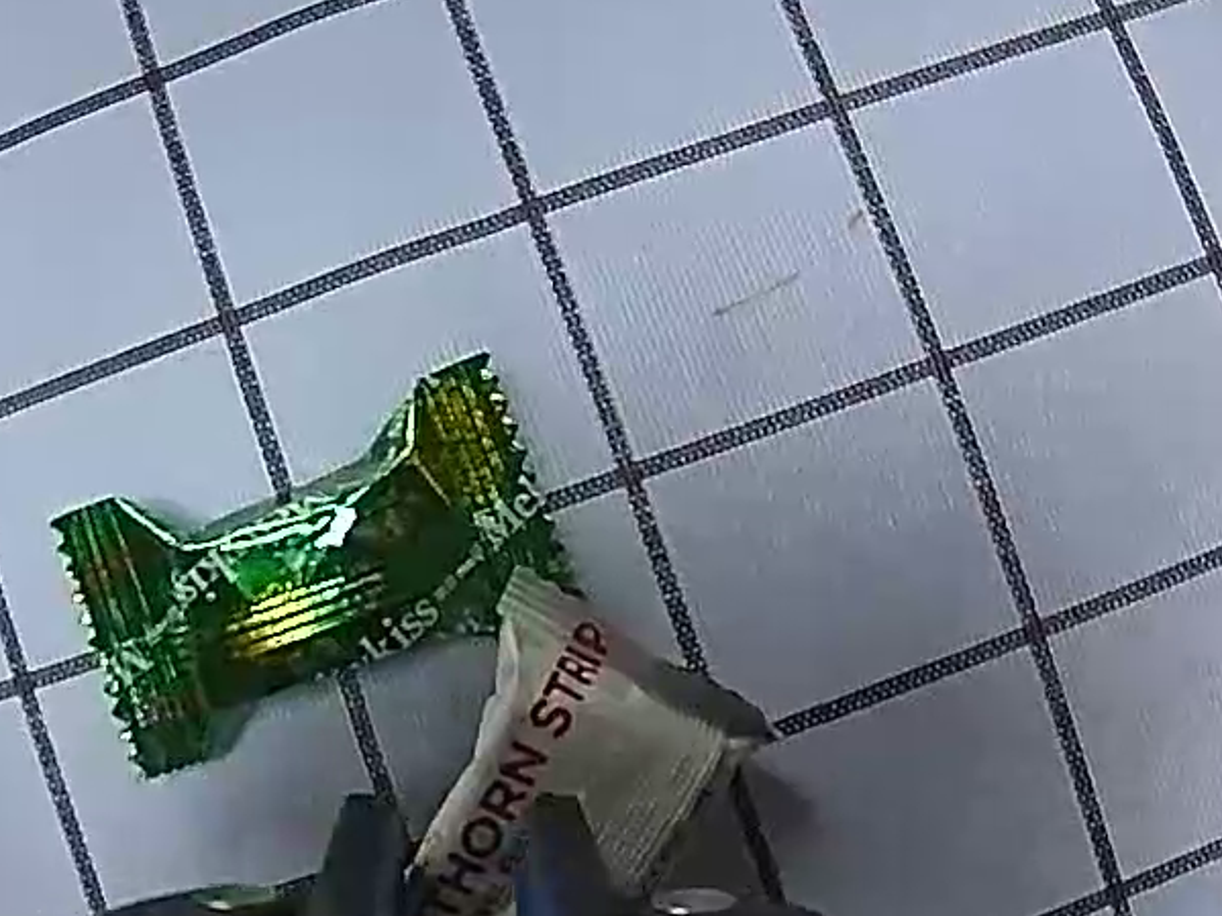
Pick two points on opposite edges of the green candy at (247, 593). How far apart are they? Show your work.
True size ≈ 5.6 cm
Opposite edges: (93, 652), (534, 484)
Apparent size = sqrt((534 - 93)^2 + (652 - 484)^2) = 472 px
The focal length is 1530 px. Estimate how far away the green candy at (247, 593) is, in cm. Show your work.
Depth = focal length * true size / apparent size = 1530 * 5.6 / 472 = 18.2 cm
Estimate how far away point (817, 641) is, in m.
0.18
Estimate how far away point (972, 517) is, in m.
0.18
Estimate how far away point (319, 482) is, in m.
0.18
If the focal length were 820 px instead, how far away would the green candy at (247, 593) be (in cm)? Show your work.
Depth = focal length * true size / apparent size = 820 * 5.6 / 472 = 9.7 cm
